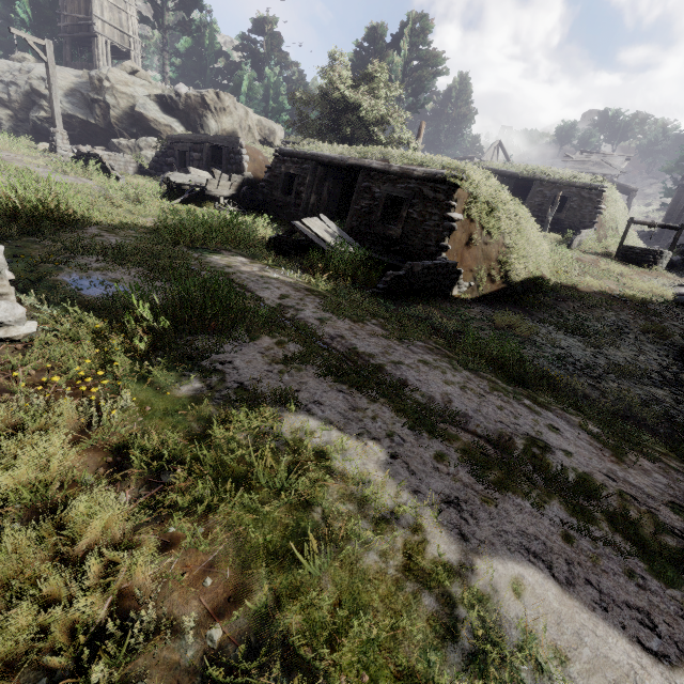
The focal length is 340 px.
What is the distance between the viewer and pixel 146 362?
3.17 meters

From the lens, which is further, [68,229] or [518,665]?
[68,229]

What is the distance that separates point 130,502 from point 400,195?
10.1 metres

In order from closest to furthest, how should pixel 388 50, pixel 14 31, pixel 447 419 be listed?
pixel 447 419, pixel 14 31, pixel 388 50

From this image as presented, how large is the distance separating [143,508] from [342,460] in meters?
1.33

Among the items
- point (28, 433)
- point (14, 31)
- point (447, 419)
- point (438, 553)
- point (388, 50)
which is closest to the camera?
point (438, 553)

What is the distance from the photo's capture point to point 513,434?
3650mm

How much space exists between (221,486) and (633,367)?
8.05 meters

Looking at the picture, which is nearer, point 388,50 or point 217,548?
point 217,548

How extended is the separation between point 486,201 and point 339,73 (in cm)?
1402

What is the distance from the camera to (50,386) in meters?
2.78

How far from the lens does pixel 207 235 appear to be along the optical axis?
7.33 metres

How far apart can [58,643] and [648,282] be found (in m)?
17.5

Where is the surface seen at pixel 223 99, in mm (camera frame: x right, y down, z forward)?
(-7327, -15019, 21219)

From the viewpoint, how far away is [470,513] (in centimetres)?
248

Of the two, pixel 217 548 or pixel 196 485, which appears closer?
pixel 217 548

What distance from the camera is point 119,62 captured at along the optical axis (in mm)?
40500

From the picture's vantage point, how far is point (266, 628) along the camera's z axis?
1.72 metres

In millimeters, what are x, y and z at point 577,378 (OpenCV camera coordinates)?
(4116, 644, 5973)

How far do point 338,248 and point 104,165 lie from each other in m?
11.6

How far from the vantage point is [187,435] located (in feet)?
8.73

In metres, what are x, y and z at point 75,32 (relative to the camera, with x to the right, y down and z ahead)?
(-18.69, -21.68, 23.97)

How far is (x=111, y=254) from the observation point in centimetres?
566
